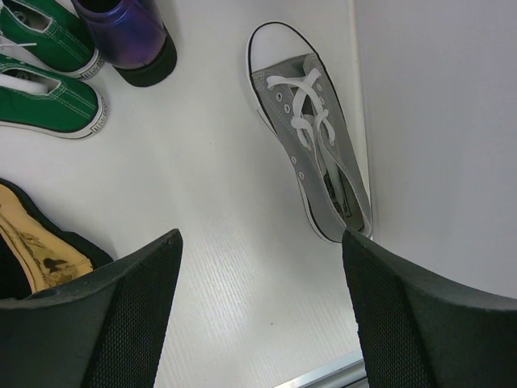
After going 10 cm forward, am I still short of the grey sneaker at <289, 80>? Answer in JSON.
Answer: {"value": true}
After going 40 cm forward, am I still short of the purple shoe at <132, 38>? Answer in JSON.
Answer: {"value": false}
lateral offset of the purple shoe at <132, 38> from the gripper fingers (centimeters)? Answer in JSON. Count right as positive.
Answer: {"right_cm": -12}
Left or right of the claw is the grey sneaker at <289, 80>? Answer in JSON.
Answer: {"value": "right"}
